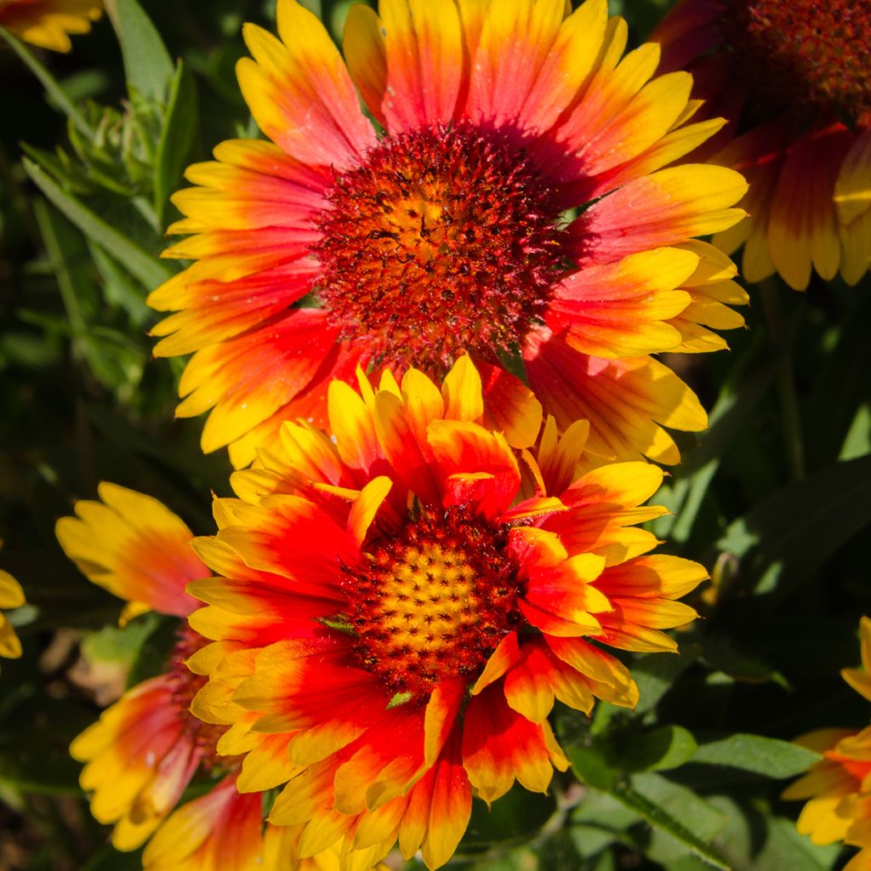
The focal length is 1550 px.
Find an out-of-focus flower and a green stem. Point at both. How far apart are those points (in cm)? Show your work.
Out-of-focus flower: at (161, 703), depth ≈ 22.5 cm
Green stem: at (785, 378), depth ≈ 23.3 cm
Difference across the image ≈ 10.4 cm
Depth difference = 23.3 - 22.5 = 0.8 cm
Distance = √(difference across the image² + depth difference²) = √(10.4² + 0.8²) = 10.4 cm
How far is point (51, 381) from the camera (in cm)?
29.9
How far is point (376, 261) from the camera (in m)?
0.196
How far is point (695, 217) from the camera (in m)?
0.189
